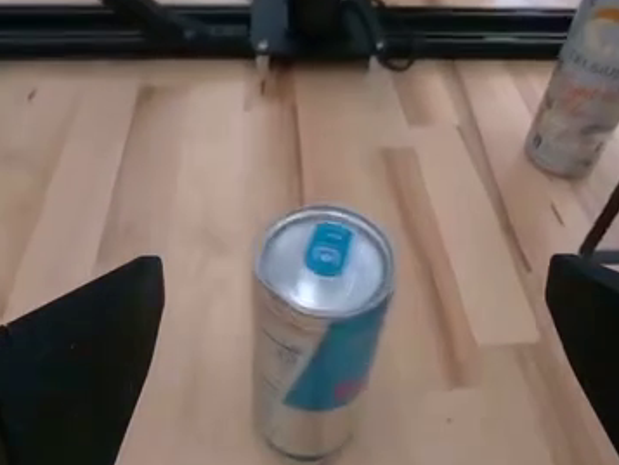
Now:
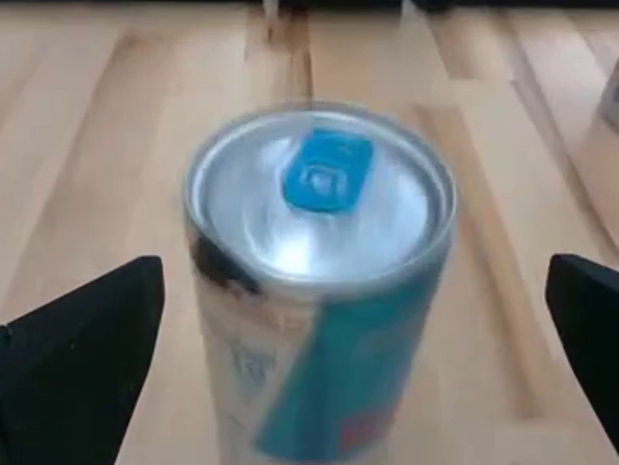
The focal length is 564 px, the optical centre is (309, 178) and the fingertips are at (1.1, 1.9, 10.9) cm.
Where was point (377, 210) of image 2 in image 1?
[355, 271]
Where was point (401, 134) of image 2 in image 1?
[368, 224]
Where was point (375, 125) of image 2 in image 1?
[354, 219]
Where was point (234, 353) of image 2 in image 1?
[278, 346]
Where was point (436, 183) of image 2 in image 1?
[386, 253]
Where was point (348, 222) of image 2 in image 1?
[340, 279]
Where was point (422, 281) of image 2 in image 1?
[380, 307]
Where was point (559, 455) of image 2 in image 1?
[479, 410]
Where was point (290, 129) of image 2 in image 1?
[307, 222]
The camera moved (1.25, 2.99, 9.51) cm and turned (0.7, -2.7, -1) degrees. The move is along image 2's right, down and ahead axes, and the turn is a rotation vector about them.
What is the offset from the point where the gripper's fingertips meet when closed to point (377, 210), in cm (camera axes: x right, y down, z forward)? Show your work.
Same point in image 1: (355, 271)
Lens distortion: small
Corrected for the turn = (355, 271) rotated by (-0.7, 2.7, 1) degrees = (380, 280)
Shift in y = 280 - 210 = 70 px
Pixels from centre = 280 - 178 = 102 px
Depth = (focal length * move down - pixels from centre * move ahead) / shift = (564 * 2.99 - 102 * 9.51) / 70 = (1686.36 - 970.02) / 70 = 716.34 / 70 = 10.2 cm
Right of the camera = (x - centre x) * depth / focal length = (377 - 309) * 10.2 / 564 = 1.2 cm
Down from the camera = (y - centre y) * depth / focal length = (210 - 178) * 10.2 / 564 = 0.6 cm
Offset = (right, down, depth) - fingertips = (1.2, 0.6, 10.2) - (1.1, 1.9, 10.9) = (0.1, -1.3, -0.7) cm
Between the fingers? maybe
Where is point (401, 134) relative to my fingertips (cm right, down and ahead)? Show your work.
Same point in image 1: (368, 224)
Lens distortion: small
Corrected for the turn = (368, 224) rotated by (-0.7, 2.7, 1) degrees = (394, 233)
Shift in y = 233 - 134 = 99 px
Pixels from centre = 233 - 178 = 55 px
Depth = (focal length * move down - pixels from centre * move ahead) / shift = (564 * 2.99 - 55 * 9.51) / 99 = (1686.36 - 523.05) / 99 = 1163.31 / 99 = 11.8 cm
Right of the camera = (x - centre x) * depth / focal length = (401 - 309) * 11.8 / 564 = 1.9 cm
Down from the camera = (y - centre y) * depth / focal length = (134 - 178) * 11.8 / 564 = -0.9 cm
Offset = (right, down, depth) - fingertips = (1.9, -0.9, 11.8) - (1.1, 1.9, 10.9) = (0.8, -2.8, 0.9) cm
Between the fingers? no
